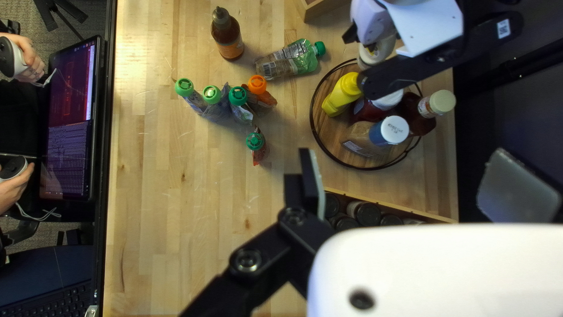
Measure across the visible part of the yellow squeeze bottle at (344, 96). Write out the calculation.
True size ≈ 4.1 cm
Edges: (335, 85), (350, 102)
Size in the image = √((350 - 335)² + (102 - 85)²) = 23 px
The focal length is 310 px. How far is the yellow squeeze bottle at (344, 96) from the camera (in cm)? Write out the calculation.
Distance = focal length × true size / size in the image = 310 × 4.1 / 23 = 55.3 cm
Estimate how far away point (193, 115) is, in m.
0.686
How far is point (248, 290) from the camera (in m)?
0.096
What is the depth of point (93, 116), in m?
0.670
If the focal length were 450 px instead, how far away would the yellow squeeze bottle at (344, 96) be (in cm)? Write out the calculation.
Distance = focal length × true size / size in the image = 450 × 4.1 / 23 = 80.2 cm
